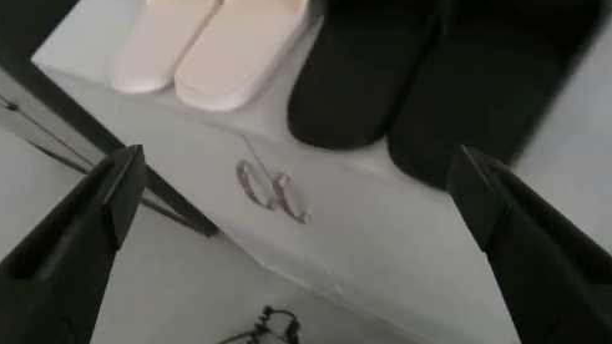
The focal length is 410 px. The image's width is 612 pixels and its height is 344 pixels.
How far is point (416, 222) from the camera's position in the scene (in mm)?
405

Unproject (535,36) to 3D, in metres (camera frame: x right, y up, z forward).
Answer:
(0.188, 0.112, 0.352)

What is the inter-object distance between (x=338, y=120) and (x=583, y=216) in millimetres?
197

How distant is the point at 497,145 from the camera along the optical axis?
1.066 feet

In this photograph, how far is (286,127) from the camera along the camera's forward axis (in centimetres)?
38.8

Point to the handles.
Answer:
[284,203]

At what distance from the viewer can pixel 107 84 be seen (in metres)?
0.454

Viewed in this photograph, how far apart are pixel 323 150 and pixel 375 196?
0.071 metres

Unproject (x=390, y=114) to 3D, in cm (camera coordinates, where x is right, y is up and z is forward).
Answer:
(7.3, 5.0, 36.1)

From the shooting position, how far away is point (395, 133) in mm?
353

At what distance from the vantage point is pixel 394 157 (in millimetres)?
349

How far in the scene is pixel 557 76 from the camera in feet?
1.097

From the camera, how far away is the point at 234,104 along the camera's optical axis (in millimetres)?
389

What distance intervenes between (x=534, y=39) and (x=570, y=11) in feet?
0.098
